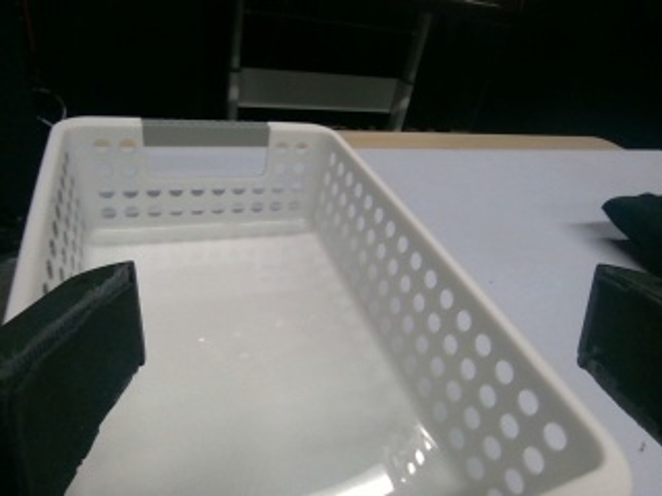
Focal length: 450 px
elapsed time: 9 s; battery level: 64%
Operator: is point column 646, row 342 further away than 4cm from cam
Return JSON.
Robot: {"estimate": true}
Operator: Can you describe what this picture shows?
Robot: An empty white plastic basket with round holes in its sides sits on a pale table, with dark gripper fingers at the left and right edges and a dark background behind.
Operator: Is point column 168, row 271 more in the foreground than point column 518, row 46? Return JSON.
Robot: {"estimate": true}
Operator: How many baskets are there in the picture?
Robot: One
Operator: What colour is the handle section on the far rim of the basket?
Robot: Grey
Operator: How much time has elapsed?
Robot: The elapsed time is 9 seconds.
